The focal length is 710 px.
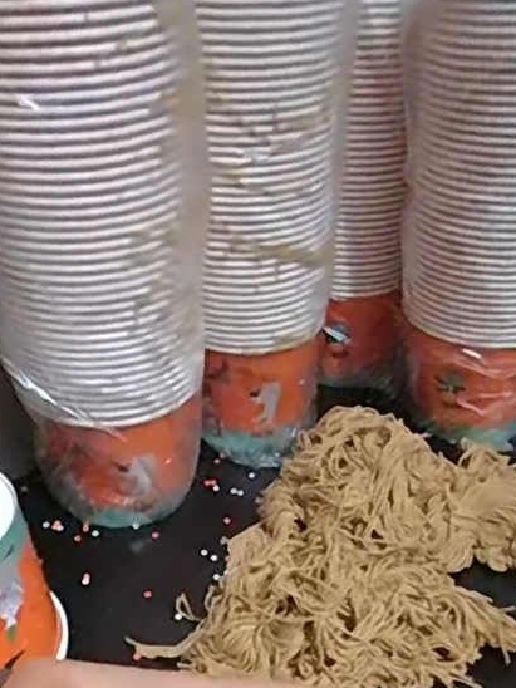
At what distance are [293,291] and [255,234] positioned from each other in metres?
0.073

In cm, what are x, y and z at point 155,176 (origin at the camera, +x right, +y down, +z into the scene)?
(-7.1, -11.4, 51.5)

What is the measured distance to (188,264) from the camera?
0.569m

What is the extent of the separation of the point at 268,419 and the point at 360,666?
1.035ft

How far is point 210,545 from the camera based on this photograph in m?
0.643

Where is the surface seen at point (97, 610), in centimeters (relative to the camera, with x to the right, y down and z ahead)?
(-13.7, 22.7, 58.1)

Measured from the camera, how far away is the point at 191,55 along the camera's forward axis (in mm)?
529

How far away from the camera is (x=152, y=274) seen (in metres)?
0.545

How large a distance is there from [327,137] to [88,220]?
24.1 centimetres

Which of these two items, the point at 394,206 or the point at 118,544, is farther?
the point at 394,206

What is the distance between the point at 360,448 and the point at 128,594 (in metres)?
0.242

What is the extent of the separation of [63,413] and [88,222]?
0.509 ft

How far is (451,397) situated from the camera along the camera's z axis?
762mm

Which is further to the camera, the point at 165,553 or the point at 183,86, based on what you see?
the point at 165,553

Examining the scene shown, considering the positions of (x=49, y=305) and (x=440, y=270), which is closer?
(x=49, y=305)

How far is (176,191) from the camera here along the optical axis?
1.750 feet

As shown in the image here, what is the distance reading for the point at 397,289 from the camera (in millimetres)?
788

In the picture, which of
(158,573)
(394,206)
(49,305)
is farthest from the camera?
(394,206)

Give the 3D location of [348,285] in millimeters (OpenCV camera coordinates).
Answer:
(100, -62, 801)

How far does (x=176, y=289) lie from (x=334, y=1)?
25.7 cm

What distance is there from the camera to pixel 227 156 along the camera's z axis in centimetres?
59.8

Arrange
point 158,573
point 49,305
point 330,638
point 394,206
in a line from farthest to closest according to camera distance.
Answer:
point 394,206
point 158,573
point 49,305
point 330,638

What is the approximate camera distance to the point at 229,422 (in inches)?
29.79
